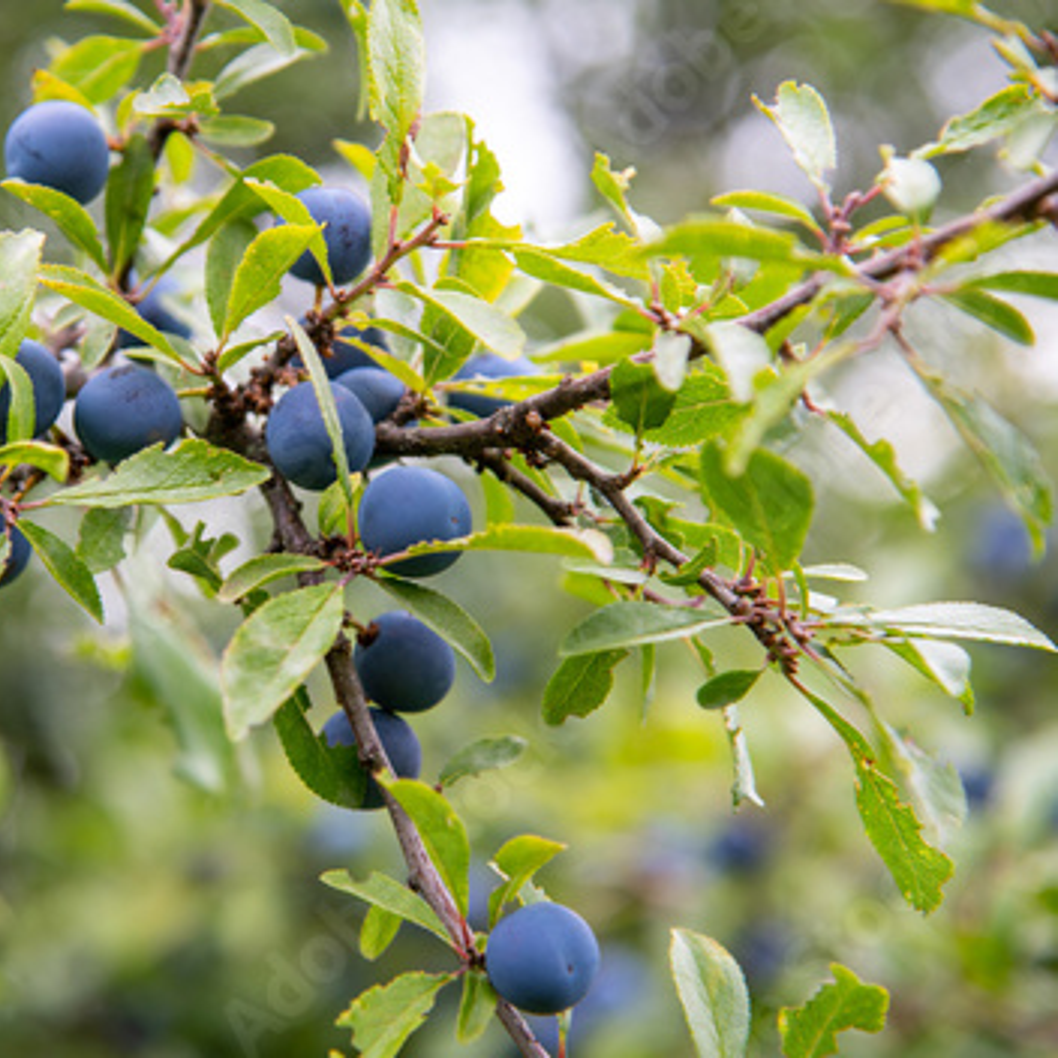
From this vantage point, how far off is the green leaf @ <891, 819>? Roughly is fine.
About 23 centimeters.
From this vantage point, how far off is the dark blue plum-like fruit @ <542, 957>? Roughly is fine.
About 22 centimeters.
Determine the length of the green leaf @ <891, 819>. Roughly is fine.
About 3 centimeters.
If I drew a straight line from the dark blue plum-like fruit @ <542, 957> to the green leaf @ <891, 819>, how long would it be? Roughly is fine.
About 4 centimeters.
